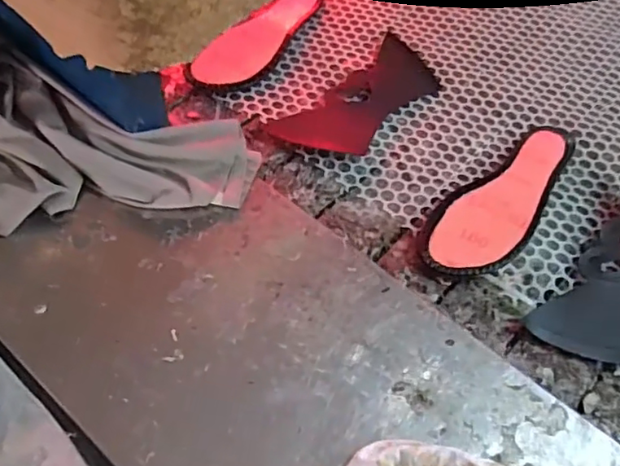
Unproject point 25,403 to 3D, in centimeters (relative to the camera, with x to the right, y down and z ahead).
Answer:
(-18.8, 11.3, 38.6)

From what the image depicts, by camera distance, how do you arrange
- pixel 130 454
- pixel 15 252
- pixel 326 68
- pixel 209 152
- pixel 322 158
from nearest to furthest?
pixel 130 454
pixel 15 252
pixel 209 152
pixel 322 158
pixel 326 68

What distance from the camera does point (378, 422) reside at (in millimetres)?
398

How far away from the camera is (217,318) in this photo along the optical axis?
431mm

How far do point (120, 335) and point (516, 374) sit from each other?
11.35 inches

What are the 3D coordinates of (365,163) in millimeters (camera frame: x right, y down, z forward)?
(54, -68, 570)

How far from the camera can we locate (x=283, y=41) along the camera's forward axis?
0.65 meters

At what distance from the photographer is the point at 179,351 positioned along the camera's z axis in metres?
0.41

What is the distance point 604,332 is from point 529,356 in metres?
0.07

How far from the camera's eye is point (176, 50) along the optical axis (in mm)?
437

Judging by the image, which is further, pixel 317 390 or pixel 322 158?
pixel 322 158

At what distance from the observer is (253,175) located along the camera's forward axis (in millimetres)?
515

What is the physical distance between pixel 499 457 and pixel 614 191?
0.31 meters

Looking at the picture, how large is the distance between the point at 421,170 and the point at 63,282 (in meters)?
0.34

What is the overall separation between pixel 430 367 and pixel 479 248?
13.1cm

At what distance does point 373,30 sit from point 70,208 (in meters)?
0.41

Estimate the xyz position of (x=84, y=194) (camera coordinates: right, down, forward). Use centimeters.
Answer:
(-19.1, -3.3, 49.2)

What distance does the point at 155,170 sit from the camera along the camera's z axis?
1.628ft

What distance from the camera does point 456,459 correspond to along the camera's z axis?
14.38 inches

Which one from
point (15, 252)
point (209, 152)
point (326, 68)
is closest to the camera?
point (15, 252)

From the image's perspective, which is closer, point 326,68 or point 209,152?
point 209,152

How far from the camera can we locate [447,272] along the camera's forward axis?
0.50 meters

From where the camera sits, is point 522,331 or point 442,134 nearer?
point 522,331
